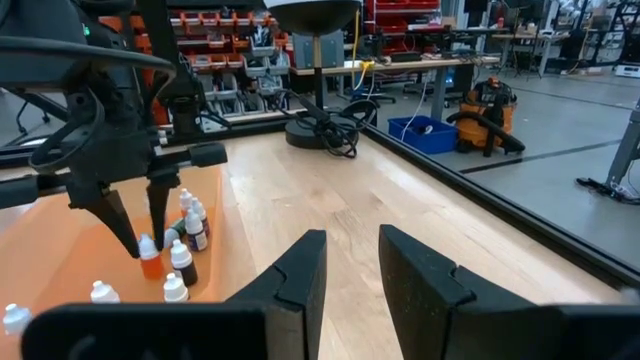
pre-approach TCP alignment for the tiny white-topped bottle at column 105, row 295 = Left 17.4 cm and down 10.9 cm.
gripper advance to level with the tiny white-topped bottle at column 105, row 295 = 10.0 cm.
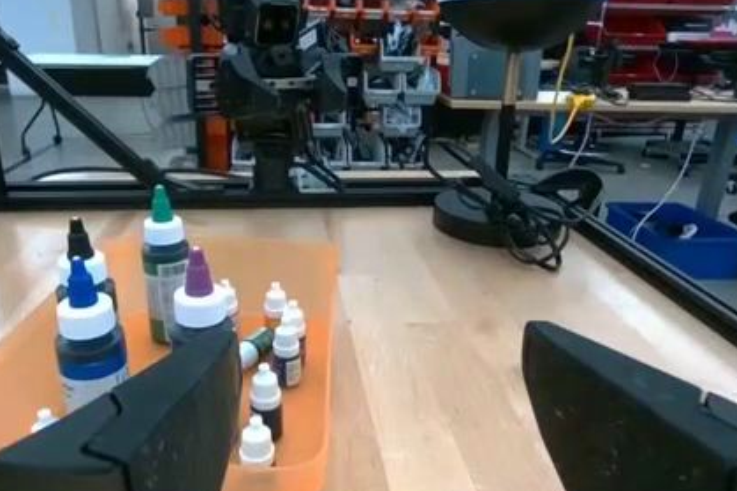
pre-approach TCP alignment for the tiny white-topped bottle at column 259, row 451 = Left 4.6 cm and down 13.6 cm.
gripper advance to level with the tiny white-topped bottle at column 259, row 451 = 12.9 cm.
